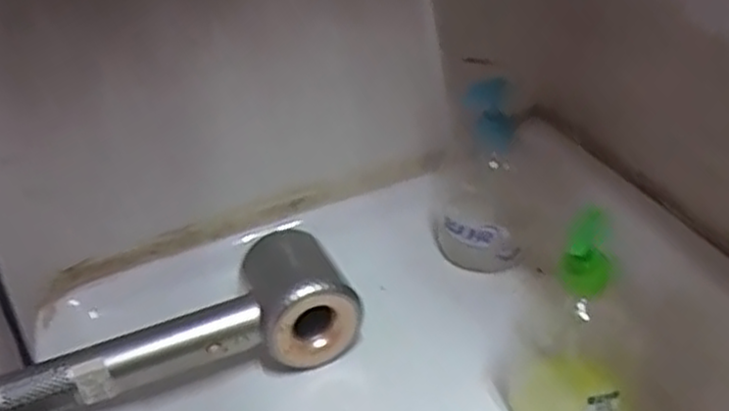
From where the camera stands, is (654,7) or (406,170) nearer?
(654,7)

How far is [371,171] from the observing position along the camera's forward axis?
724 millimetres

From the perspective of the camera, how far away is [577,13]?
0.645 meters

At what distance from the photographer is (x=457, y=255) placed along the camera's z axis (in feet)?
2.160

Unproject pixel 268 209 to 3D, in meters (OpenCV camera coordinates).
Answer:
(-0.085, 0.004, 0.699)

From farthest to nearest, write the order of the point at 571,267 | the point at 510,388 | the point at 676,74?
the point at 676,74 > the point at 510,388 > the point at 571,267

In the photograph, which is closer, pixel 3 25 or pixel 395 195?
pixel 3 25

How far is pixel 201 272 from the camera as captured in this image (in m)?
0.668

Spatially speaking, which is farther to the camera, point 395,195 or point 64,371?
point 395,195

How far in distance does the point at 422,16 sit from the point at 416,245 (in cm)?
19.2

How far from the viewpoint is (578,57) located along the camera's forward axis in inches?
26.21

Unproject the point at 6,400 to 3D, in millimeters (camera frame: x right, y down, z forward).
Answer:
(-242, 132, 537)

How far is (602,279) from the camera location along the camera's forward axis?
0.449 m

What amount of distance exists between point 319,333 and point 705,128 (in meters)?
0.369

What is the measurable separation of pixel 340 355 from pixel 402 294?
0.286ft

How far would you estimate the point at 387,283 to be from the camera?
2.162 feet

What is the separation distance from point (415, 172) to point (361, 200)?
0.071 meters

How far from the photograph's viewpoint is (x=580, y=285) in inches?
17.55

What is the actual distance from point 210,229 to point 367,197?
0.140 metres

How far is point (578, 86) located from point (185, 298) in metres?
0.382

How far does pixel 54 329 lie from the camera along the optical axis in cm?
62.9

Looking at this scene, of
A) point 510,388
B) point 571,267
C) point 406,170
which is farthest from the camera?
point 406,170

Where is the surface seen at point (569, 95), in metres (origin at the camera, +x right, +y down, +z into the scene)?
(0.180, -0.096, 0.683)
